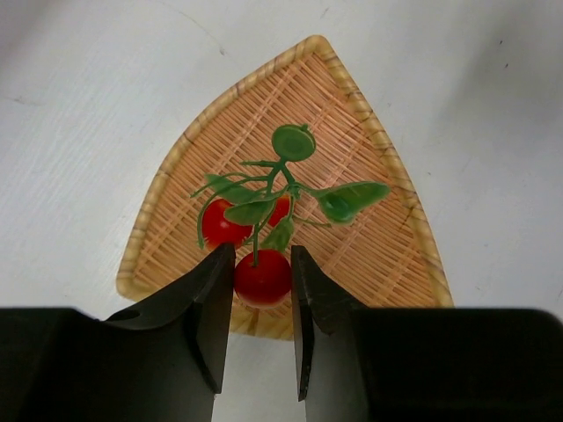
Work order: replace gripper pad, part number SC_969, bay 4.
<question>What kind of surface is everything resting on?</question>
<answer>Everything is resting on a plain whitish surface with a few faint marks.</answer>
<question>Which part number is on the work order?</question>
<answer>The part number on the work order is SC_969.</answer>
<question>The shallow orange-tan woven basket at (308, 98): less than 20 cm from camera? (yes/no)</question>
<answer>No.</answer>
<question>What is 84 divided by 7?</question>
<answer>84 divided by 7 is 12.</answer>
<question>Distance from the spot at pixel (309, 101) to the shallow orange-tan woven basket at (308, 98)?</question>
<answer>0.3 cm.</answer>
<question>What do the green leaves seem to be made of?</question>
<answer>They seem to be made of shiny plastic.</answer>
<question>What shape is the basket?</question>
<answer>It is roughly triangular, with slightly curved sides.</answer>
